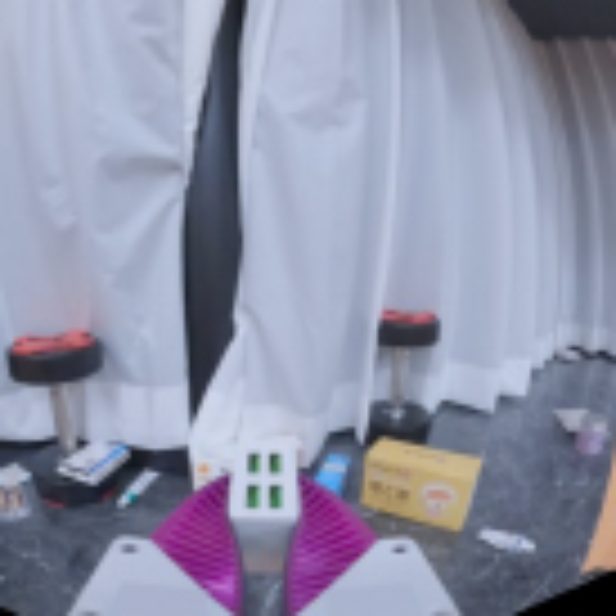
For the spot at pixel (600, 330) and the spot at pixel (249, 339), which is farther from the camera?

The spot at pixel (600, 330)

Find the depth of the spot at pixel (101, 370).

59.7 cm

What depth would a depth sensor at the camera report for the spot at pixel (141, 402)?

60.2 cm

